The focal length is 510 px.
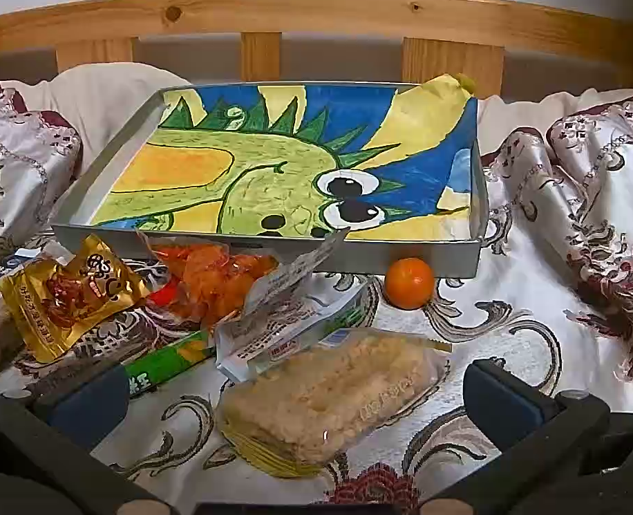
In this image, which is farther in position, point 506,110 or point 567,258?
point 506,110

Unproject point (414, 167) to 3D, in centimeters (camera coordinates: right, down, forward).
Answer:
(9.1, -8.2, 46.7)

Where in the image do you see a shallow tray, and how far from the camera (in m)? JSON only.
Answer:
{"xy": [477, 206], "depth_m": 0.382}

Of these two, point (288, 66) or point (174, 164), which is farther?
point (288, 66)

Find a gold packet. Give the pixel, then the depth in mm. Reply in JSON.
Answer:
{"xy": [70, 296], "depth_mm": 324}

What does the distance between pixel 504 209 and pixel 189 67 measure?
0.412 m

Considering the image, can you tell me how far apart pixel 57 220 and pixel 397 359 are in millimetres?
323

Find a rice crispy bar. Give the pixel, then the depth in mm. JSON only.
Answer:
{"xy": [332, 399], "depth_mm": 231}

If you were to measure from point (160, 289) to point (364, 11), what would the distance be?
379 mm

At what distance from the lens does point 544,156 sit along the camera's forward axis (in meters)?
0.393

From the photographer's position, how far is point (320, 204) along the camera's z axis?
1.446 ft

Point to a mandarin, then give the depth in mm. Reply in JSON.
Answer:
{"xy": [410, 283], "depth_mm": 335}

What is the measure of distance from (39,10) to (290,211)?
469 millimetres

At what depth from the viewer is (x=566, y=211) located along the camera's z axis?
13.29 inches

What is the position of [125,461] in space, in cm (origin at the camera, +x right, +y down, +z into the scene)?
(-9.6, 10.4, 23.6)

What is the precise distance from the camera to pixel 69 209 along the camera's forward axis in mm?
431

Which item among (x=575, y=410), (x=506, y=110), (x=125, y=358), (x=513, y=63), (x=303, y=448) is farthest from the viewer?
(x=513, y=63)

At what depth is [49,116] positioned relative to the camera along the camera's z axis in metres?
0.505

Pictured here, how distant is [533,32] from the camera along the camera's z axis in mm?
517

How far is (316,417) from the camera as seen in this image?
0.222 m

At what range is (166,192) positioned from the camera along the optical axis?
1.556ft

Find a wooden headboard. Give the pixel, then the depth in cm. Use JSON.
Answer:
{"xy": [325, 12], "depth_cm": 53.7}

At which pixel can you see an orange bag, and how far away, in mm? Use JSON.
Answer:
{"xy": [222, 282], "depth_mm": 306}
